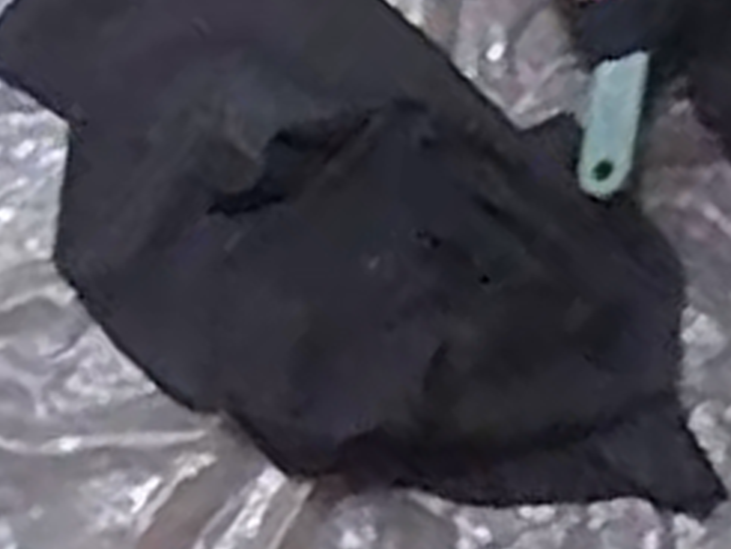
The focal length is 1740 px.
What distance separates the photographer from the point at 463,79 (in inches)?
27.03

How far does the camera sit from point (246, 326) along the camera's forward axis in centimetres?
64.8

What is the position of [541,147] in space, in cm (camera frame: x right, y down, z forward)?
(6.7, -4.9, 66.7)

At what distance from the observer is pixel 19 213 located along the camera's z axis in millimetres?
667

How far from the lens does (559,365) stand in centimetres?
63.3

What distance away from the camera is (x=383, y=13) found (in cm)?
70.3

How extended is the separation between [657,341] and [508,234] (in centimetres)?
6.6

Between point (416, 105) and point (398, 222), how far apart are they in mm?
52

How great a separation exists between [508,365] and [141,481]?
0.137 m

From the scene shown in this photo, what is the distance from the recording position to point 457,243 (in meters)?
0.649

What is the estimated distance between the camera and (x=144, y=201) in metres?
0.674

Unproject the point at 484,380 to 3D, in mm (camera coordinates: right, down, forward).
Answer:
(42, 38, 627)

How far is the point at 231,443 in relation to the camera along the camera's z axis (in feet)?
2.032

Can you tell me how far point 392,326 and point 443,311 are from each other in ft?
0.063

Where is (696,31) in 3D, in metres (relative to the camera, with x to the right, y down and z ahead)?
(0.126, -0.093, 0.669)

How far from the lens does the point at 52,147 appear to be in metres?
0.680
